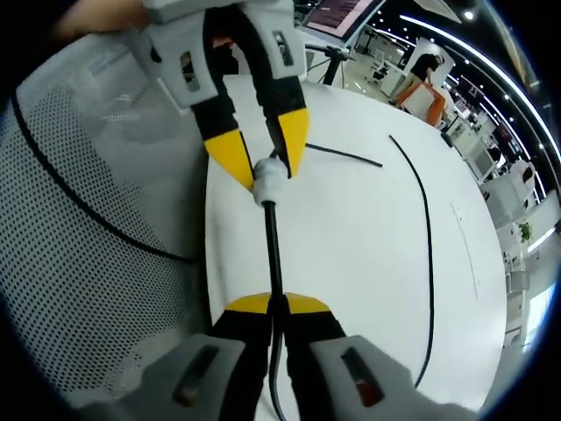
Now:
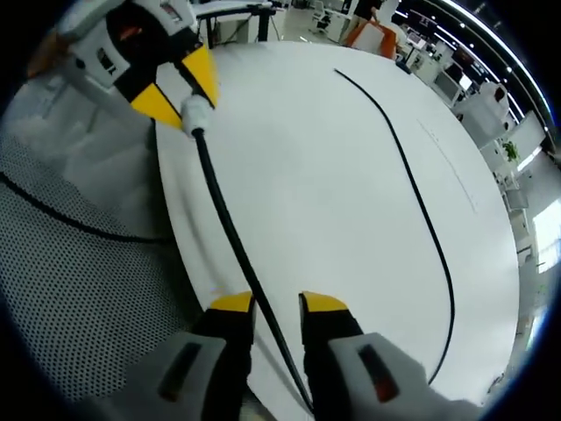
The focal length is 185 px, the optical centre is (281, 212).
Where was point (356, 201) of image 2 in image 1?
[379, 276]
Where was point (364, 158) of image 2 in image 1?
[396, 235]
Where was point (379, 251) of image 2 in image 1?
[385, 325]
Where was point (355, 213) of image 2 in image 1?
[375, 287]
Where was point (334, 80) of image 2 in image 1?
[387, 146]
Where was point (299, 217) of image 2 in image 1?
[327, 280]
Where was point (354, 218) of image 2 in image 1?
[373, 292]
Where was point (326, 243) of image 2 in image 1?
[343, 309]
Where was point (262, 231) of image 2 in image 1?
[291, 284]
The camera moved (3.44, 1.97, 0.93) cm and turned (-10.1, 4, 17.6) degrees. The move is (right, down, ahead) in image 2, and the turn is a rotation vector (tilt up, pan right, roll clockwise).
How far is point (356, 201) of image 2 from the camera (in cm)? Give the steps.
In image 1: (379, 276)
Lens distortion: too large to triangulate
Depth ≈ 21.7 cm
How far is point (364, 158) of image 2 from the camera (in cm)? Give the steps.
In image 1: (396, 235)
Lens distortion: too large to triangulate
Depth ≈ 24.7 cm
